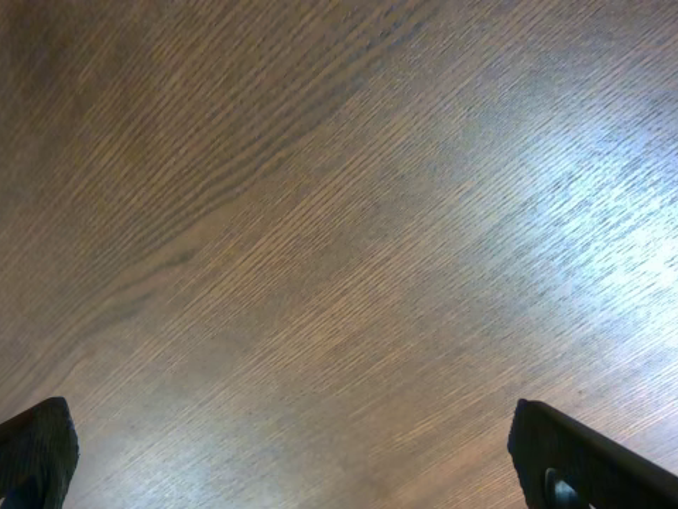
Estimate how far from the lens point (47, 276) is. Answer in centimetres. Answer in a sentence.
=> The depth at point (47, 276) is 24.7 cm.
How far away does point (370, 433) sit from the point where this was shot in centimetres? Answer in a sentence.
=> Seen from the camera, point (370, 433) lies at a depth of 30.5 cm.
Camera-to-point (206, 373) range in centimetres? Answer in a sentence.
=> The photo places point (206, 373) at a depth of 27.9 cm.
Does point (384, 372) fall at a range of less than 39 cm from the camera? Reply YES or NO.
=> YES
